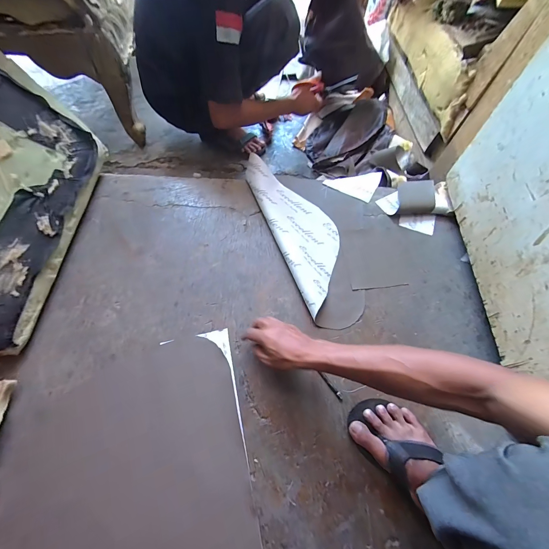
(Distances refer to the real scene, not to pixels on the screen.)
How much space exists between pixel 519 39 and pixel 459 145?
224mm

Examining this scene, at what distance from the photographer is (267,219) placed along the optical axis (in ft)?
2.326

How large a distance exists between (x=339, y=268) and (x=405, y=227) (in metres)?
0.231

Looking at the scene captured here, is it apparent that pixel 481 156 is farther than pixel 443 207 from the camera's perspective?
No

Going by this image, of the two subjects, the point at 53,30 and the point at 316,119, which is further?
the point at 316,119

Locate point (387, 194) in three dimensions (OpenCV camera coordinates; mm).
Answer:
(316, -223, 776)

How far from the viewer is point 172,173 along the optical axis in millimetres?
968

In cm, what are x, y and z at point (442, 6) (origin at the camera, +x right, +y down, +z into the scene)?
(48.4, -77.1, 80.2)

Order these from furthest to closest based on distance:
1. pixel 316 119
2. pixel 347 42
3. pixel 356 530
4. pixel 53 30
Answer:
pixel 316 119
pixel 347 42
pixel 53 30
pixel 356 530

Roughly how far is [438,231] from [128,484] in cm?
86.2

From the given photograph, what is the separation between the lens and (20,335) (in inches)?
21.30

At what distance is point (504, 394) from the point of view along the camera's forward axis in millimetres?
283

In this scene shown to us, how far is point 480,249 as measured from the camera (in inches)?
24.07

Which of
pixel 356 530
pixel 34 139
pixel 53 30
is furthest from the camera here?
pixel 53 30

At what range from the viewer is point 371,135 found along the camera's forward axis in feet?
3.152

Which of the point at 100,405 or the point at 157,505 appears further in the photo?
the point at 100,405

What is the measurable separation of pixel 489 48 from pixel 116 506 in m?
1.215

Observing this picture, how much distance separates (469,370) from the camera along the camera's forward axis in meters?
0.321

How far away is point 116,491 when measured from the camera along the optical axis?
18.78 inches

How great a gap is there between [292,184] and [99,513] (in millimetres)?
803

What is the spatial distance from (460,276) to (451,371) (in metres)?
0.425

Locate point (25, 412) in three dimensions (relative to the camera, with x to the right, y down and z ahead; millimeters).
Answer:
(-458, 253, 513)

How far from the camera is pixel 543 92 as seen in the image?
0.480m
